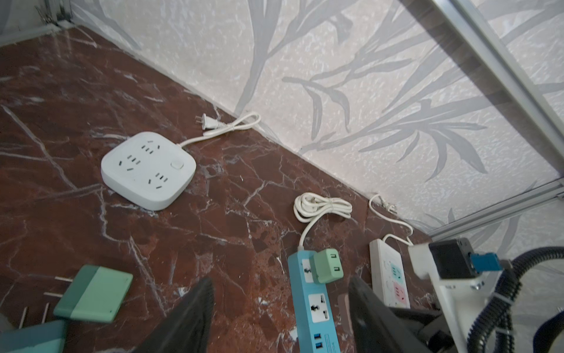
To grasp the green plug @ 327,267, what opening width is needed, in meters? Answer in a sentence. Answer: The span of the green plug @ 327,267 from edge to edge is 0.045 meters.
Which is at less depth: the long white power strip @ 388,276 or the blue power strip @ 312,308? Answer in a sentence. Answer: Weighing the long white power strip @ 388,276 against the blue power strip @ 312,308 for camera distance, the nearer is the blue power strip.
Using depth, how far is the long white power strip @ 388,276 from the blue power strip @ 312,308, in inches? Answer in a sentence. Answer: The real-world distance between the long white power strip @ 388,276 and the blue power strip @ 312,308 is approximately 9.1 inches.
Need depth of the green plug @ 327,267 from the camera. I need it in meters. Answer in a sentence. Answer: The camera sees the green plug @ 327,267 at a depth of 0.303 meters.
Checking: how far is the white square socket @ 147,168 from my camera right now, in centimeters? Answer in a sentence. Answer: Seen from the camera, the white square socket @ 147,168 lies at a depth of 28.0 centimeters.
